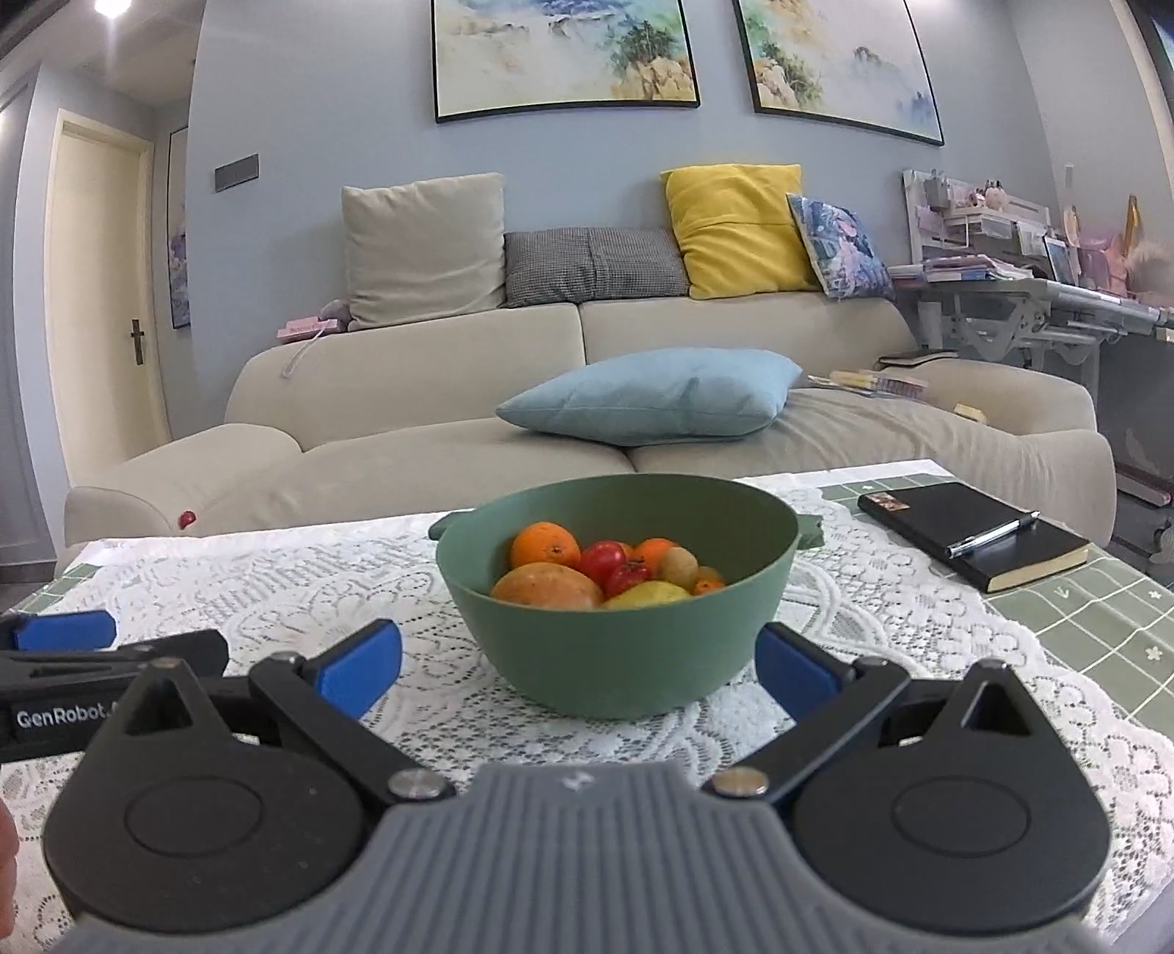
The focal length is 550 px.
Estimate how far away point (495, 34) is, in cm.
123.4
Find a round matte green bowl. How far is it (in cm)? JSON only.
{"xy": [588, 664], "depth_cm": 22.6}
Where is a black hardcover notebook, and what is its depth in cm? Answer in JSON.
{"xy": [939, 514], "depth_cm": 43.0}
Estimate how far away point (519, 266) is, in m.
1.38
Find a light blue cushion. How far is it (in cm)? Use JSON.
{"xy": [670, 395], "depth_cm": 79.7}
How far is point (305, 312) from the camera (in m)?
1.44
